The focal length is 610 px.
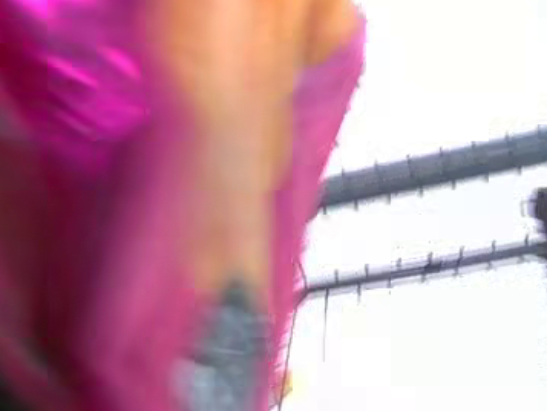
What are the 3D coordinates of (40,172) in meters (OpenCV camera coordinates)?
(-0.025, -0.004, 0.065)

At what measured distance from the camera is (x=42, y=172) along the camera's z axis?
0.214ft

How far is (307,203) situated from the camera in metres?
0.11

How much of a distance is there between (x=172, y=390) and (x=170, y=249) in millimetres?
16

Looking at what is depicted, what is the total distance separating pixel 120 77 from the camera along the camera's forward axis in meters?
0.07

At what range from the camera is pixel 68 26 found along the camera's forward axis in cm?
6.4

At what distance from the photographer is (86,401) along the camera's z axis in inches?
2.52

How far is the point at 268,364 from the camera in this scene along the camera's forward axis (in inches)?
3.25

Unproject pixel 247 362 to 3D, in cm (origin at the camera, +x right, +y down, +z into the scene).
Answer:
(-0.3, 2.0, 7.7)

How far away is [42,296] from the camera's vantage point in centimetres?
6.5

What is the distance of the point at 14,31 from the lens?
0.06 m

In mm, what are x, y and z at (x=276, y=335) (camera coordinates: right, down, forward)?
(1, 18, 86)

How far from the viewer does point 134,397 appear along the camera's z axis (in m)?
0.07

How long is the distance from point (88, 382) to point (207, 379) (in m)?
0.01

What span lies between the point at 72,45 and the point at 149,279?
2.7 cm
